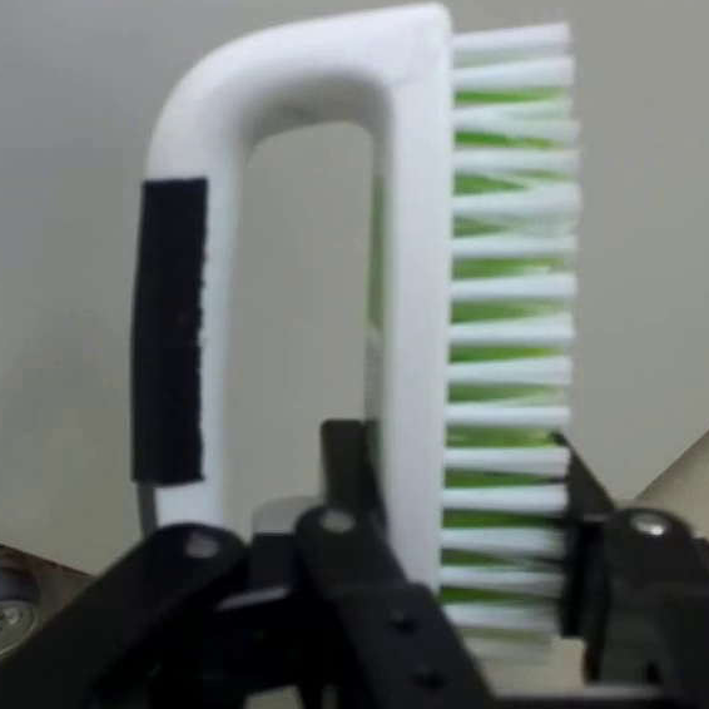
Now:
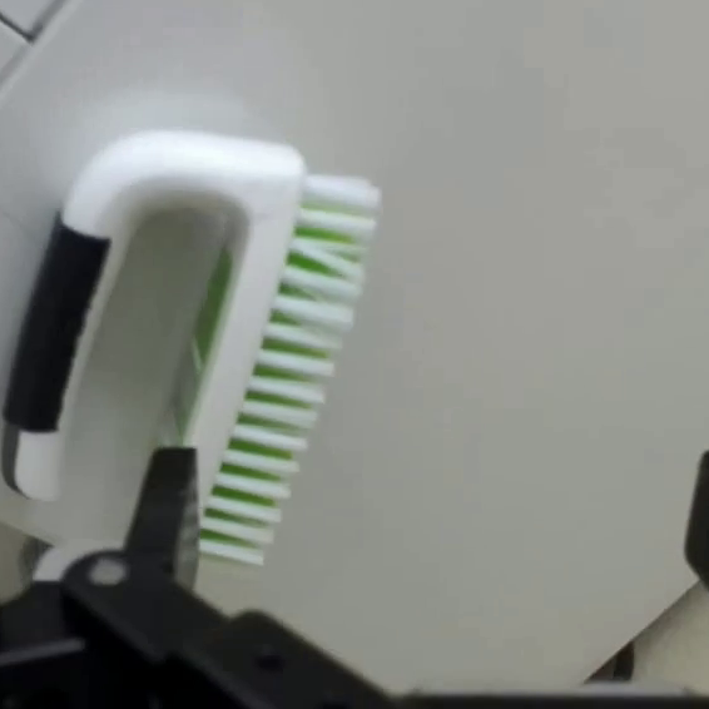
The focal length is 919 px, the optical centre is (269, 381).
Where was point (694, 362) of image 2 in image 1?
[638, 312]
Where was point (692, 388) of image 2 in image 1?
[632, 339]
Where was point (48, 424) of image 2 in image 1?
moved
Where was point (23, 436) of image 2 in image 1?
moved
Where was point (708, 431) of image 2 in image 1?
[642, 381]
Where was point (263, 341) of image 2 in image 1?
moved
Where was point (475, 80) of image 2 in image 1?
out of view
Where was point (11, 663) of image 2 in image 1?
on the gripper
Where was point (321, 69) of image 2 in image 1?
out of view
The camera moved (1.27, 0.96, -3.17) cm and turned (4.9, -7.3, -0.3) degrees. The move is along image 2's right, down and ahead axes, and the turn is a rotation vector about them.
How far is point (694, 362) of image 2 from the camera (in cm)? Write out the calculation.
In image 1: (638, 312)
Lens distortion: small
With the camera's turn undone = (638, 312) rotated by (-4.9, 7.3, 0.3) degrees = (781, 391)
Shift in x = 781 - 694 = 87 px
Pixels from centre = 781 - 269 = 512 px
Depth = (focal length · move right - pixels from centre · move ahead) / shift = (919 · 1.27 - 512 · (-3.17)) / 87 = (1167.13 - (-1623.04)) / 87 = 2790.17 / 87 = 32.1 cm
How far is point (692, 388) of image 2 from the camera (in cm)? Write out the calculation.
In image 1: (632, 339)
Lens distortion: small
With the camera's turn undone = (632, 339) rotated by (-4.9, 7.3, 0.3) degrees = (775, 420)
Shift in x = 775 - 692 = 83 px
Pixels from centre = 775 - 269 = 506 px
Depth = (focal length · move right - pixels from centre · move ahead) / shift = (919 · 1.27 - 506 · (-3.17)) / 83 = (1167.13 - (-1604.02)) / 83 = 2771.15 / 83 = 33.4 cm
